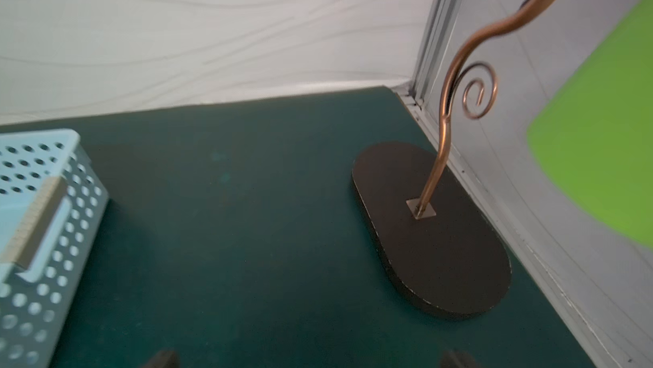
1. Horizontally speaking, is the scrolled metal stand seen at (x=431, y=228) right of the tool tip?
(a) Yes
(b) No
a
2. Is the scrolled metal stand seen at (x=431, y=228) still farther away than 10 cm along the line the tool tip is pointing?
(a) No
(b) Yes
b
